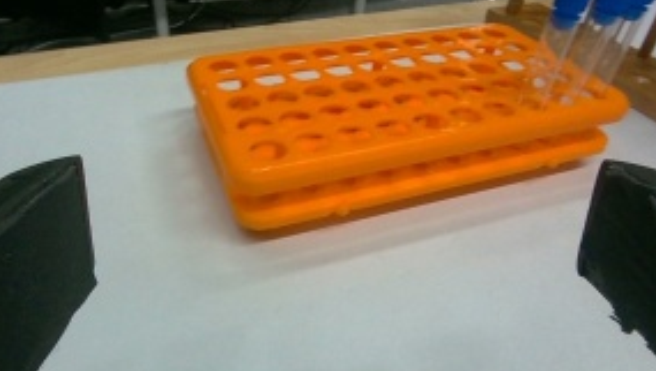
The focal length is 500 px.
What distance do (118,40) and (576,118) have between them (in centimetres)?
184.5

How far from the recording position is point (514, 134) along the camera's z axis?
278mm

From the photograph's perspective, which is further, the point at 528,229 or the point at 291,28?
the point at 291,28

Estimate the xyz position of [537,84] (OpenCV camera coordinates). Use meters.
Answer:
(0.117, -0.057, 0.287)

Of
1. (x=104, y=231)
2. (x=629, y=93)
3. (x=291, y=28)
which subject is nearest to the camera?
(x=104, y=231)

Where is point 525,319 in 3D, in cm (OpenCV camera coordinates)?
(8.9, 6.0, 23.6)

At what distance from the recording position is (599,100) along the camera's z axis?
301 mm

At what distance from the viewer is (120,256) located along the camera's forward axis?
0.240m

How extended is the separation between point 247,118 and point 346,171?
0.195ft

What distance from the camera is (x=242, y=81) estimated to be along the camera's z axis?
0.288 metres

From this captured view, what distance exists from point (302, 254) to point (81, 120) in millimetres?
188

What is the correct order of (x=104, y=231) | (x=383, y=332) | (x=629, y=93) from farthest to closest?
(x=629, y=93) → (x=104, y=231) → (x=383, y=332)

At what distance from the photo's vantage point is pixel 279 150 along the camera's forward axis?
0.243 metres

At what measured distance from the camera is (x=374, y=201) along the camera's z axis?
0.263 m

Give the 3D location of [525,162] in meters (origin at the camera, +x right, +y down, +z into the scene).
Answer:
(0.113, -0.014, 0.297)

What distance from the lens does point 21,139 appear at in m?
0.304

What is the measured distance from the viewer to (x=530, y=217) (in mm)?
290

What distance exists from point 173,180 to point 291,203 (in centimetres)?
8.4

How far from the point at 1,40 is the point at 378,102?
195.0 cm

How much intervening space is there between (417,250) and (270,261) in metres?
0.076

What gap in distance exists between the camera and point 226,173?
0.764ft

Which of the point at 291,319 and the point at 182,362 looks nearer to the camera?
the point at 182,362
